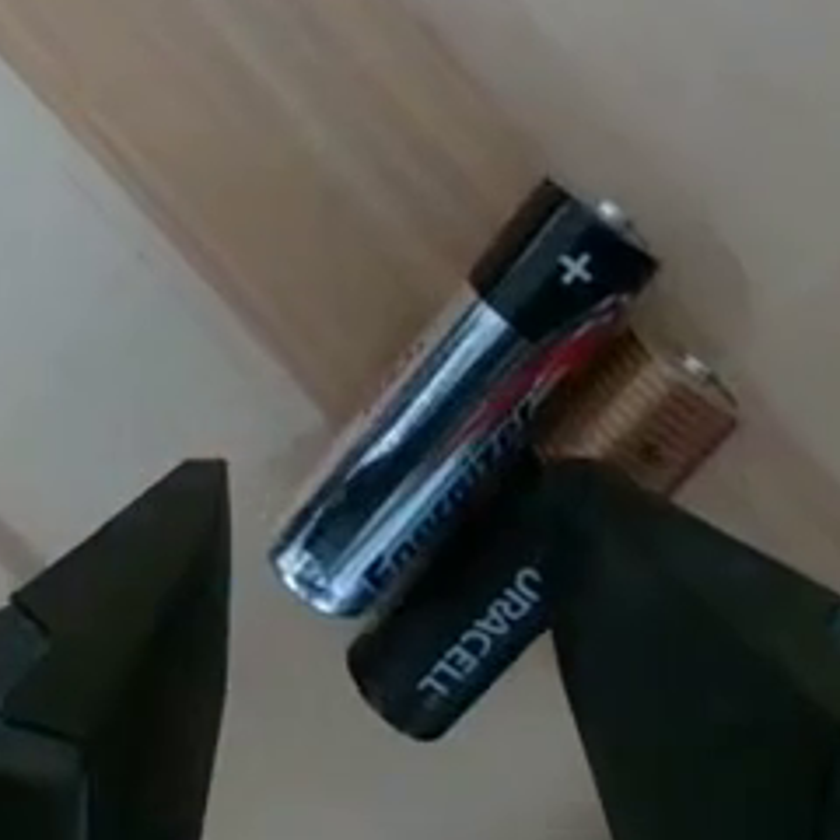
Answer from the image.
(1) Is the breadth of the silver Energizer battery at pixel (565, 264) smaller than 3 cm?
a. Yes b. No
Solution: a
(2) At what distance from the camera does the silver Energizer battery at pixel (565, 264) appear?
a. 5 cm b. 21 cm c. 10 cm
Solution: c
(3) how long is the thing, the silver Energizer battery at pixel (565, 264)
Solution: 5 cm.
